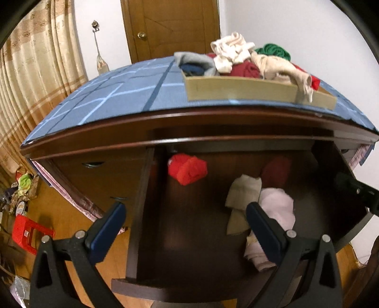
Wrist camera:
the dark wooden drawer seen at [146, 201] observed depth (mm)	169
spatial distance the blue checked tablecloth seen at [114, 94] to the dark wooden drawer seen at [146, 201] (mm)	204
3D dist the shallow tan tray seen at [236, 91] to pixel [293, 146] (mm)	250
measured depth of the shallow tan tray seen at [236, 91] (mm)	154
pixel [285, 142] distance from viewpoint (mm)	279
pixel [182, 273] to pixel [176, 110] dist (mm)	217
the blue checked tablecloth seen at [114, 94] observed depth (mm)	228
